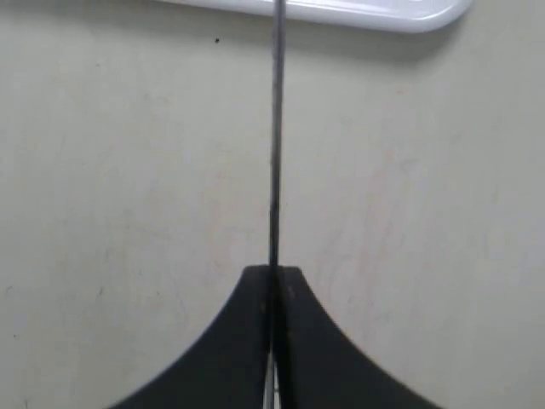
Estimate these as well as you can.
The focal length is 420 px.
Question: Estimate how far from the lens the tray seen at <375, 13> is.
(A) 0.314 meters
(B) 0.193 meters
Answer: B

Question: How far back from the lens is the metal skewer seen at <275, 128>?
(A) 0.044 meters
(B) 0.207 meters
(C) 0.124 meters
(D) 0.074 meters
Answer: B

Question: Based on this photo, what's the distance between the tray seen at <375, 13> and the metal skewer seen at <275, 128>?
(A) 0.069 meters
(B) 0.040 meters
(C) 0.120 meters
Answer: A

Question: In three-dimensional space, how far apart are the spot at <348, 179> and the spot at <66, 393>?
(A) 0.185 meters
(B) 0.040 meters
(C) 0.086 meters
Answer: A

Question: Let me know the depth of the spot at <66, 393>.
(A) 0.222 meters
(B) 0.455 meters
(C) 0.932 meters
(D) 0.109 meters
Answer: A

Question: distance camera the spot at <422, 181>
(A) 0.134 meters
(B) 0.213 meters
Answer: B

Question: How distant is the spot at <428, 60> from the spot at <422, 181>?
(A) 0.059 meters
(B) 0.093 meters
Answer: A

